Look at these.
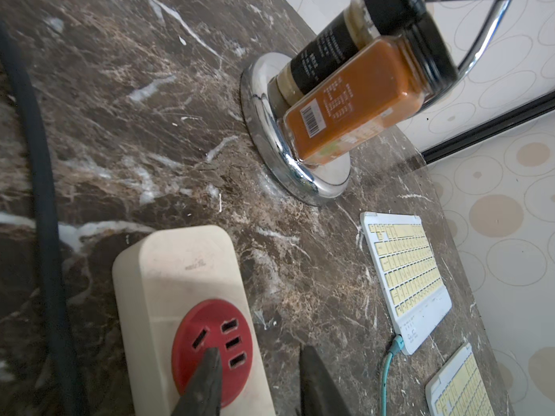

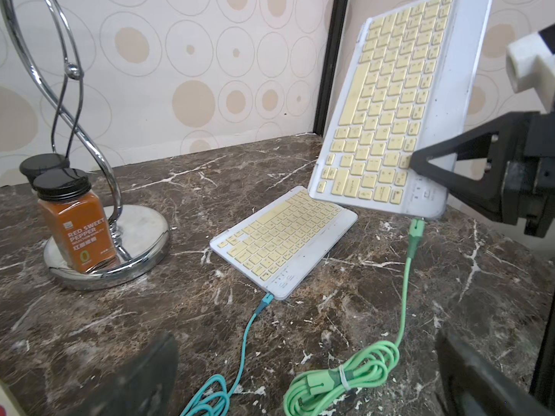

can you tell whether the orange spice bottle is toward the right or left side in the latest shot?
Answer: Left.
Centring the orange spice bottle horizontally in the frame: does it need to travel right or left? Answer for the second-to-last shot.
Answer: Left.
